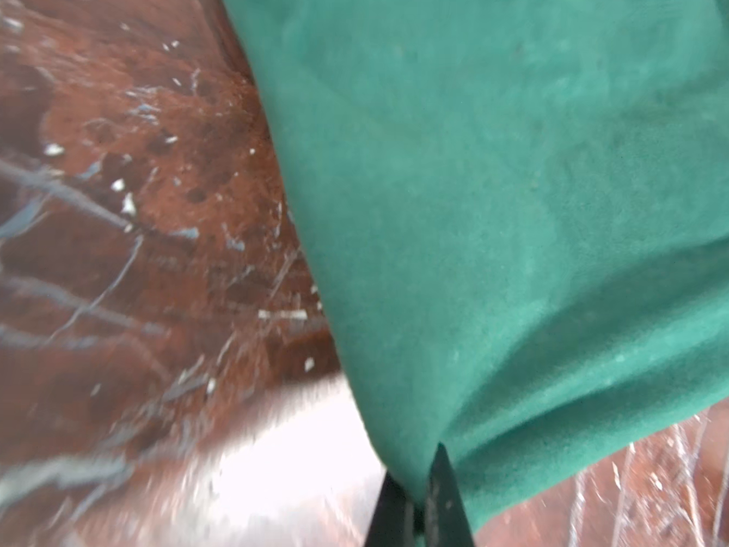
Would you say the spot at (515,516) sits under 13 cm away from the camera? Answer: no
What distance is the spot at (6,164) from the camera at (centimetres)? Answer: The camera is 10.9 cm from the spot at (6,164).
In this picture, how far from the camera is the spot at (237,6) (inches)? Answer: 4.7 in, roughly.
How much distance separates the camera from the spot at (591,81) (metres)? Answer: Its depth is about 0.148 m.
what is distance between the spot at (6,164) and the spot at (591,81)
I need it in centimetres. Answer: The distance is about 20.4 cm.
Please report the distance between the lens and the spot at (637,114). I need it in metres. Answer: The depth is 0.154 m.
